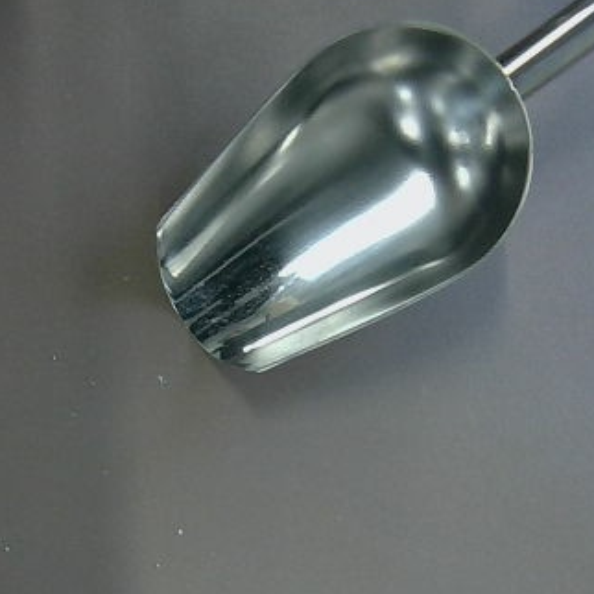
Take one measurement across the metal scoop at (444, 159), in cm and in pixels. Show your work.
Actual size: about 9.2 cm
Endpoints: (331, 46), (509, 224)
Size in pixels = sqrt((509 - 331)^2 + (224 - 46)^2) = 252 px
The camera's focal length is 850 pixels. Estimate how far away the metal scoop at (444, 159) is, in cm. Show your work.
Distance = focal length * actual size / size in pixels = 850 * 9.2 / 252 = 31.0 cm
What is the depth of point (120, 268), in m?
0.350
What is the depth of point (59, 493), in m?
0.349
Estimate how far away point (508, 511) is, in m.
0.351
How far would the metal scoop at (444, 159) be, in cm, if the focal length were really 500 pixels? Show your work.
Distance = focal length * actual size / size in pixels = 500 * 9.2 / 252 = 18.3 cm
